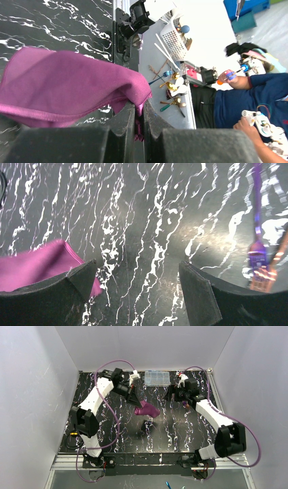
Straight-line range from the fingertips to the utensils near x=258, y=258: 21 centimetres.
